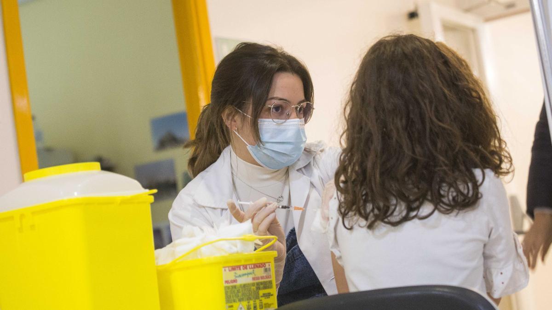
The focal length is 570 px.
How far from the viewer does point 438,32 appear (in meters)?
3.83

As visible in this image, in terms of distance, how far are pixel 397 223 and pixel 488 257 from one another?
204 mm

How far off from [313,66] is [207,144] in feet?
4.38

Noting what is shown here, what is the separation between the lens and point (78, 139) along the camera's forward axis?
391 cm

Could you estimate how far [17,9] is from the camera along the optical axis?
197cm

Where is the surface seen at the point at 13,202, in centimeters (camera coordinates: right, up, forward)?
(-41, -7, 89)

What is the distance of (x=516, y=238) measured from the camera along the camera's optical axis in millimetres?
1139

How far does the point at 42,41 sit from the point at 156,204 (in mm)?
1377

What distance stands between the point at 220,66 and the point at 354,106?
745 mm

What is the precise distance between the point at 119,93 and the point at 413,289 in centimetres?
329

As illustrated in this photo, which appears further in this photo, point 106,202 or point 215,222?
point 215,222

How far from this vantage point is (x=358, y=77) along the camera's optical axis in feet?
3.96

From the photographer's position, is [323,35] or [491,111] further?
[323,35]

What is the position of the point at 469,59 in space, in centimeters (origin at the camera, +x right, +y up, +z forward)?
(157, 78, 462)

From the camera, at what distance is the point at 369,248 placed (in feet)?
3.68

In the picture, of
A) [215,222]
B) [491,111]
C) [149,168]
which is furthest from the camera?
[149,168]

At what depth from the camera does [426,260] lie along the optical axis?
106 cm

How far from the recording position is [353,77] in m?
1.26

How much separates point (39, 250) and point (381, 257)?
61cm

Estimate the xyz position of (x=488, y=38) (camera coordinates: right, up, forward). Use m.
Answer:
(1.72, 0.94, 4.61)

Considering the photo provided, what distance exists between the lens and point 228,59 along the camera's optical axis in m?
1.81

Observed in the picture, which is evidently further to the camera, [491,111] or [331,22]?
[331,22]

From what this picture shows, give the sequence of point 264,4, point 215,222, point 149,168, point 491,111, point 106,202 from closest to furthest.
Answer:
point 106,202 → point 491,111 → point 215,222 → point 264,4 → point 149,168
